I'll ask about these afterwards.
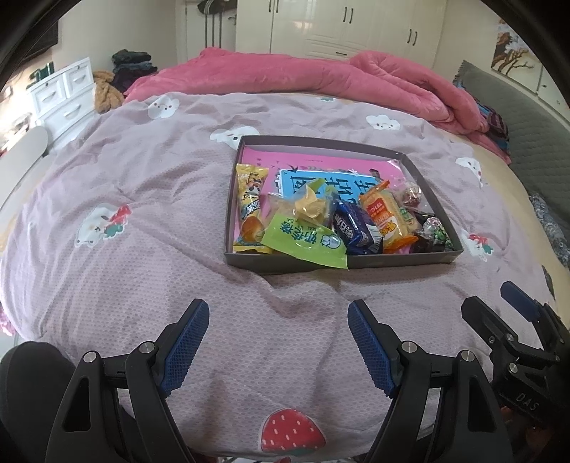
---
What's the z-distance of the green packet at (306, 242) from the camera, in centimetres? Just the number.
20.1
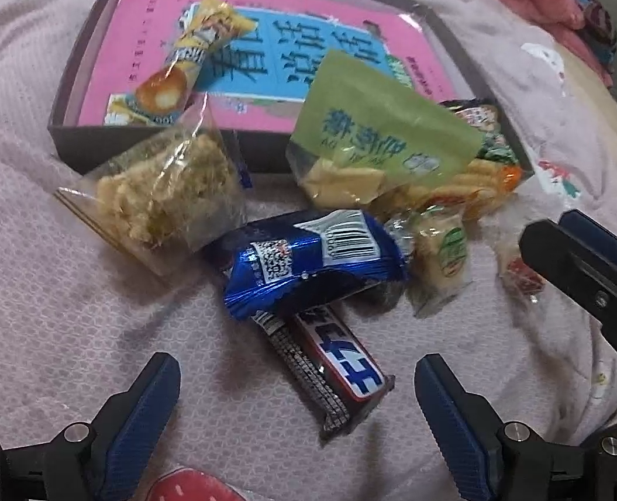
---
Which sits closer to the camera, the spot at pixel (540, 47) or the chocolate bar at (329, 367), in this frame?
chocolate bar at (329, 367)
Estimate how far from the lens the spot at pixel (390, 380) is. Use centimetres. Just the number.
14.6
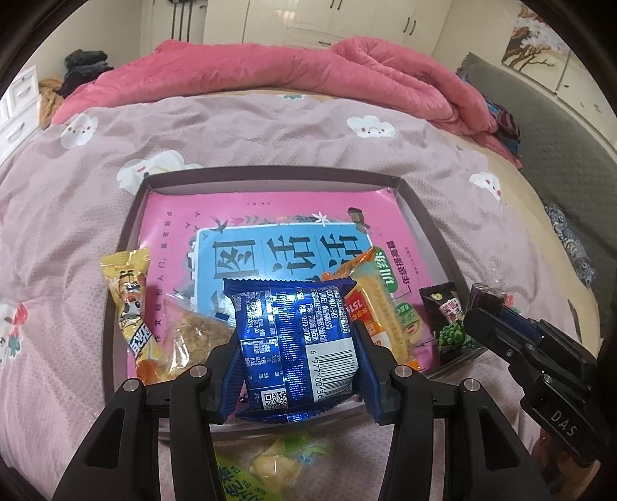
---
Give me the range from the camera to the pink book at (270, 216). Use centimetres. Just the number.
22.9
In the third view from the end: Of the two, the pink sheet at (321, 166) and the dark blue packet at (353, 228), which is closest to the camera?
dark blue packet
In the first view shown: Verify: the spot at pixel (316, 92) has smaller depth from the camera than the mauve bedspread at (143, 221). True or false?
False
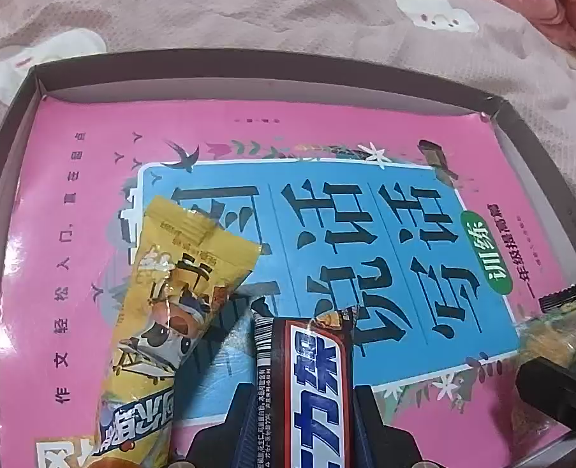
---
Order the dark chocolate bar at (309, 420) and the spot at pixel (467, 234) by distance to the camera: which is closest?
dark chocolate bar at (309, 420)
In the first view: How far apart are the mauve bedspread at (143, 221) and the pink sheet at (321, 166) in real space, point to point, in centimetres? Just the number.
27.5
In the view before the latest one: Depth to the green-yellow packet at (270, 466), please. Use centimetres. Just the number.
10.3
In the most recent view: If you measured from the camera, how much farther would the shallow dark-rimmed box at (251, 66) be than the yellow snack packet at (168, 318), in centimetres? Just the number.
10.2
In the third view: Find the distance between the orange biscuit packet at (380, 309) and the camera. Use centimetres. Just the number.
15.5
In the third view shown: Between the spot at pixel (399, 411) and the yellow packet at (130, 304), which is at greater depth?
yellow packet at (130, 304)
